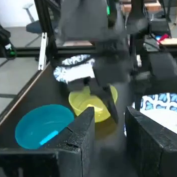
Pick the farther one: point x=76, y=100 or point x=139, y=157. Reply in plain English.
I think point x=76, y=100.
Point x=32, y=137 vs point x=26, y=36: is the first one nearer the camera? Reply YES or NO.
YES.
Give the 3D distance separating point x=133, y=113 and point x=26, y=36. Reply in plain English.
~159.3 inches
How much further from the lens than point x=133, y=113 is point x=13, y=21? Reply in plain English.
Estimated 152.6 inches.
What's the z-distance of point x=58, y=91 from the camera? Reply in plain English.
Approximately 20.3 inches.
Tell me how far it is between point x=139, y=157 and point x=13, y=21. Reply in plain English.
180.1 inches or so.
